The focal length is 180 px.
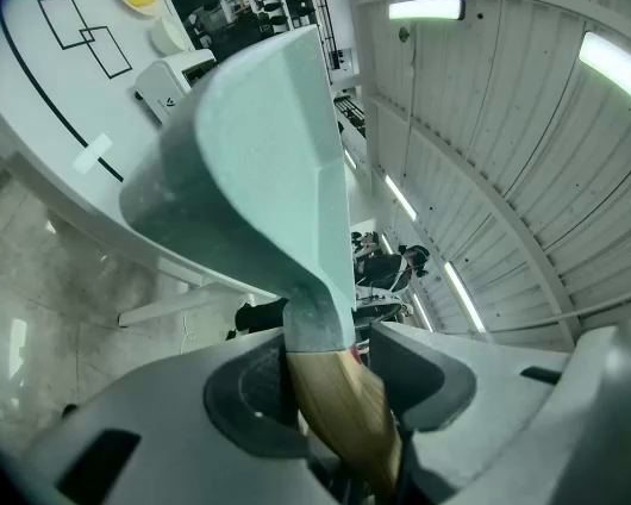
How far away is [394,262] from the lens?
1.157 meters

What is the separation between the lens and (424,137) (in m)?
2.038

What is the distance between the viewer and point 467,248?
223.1 cm

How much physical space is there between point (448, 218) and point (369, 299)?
8.027ft

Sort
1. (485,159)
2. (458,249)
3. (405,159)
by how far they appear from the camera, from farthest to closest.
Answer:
(405,159) → (458,249) → (485,159)

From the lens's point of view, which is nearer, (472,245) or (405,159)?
(472,245)

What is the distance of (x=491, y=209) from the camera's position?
4.683 feet

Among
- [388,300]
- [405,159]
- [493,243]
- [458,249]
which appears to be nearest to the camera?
[388,300]

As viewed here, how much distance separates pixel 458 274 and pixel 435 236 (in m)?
0.961

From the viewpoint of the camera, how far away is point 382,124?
3240 millimetres

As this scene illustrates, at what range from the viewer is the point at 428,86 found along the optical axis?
5.084 feet

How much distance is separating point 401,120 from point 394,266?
2744mm

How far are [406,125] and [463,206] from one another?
63.10 inches

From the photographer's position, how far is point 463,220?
6.929ft

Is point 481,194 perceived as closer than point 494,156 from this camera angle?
No

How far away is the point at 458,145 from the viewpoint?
163.5 cm

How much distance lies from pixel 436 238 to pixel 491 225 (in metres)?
1.481

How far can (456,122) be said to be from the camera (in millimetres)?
1467

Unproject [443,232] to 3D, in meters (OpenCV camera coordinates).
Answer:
(2.302, -0.328, 2.771)

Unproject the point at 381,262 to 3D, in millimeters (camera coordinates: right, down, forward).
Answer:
(453, 74, 1190)

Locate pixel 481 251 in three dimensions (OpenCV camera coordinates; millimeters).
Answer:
(2320, 34, 1937)

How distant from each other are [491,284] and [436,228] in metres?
1.429

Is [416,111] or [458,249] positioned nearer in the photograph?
[416,111]
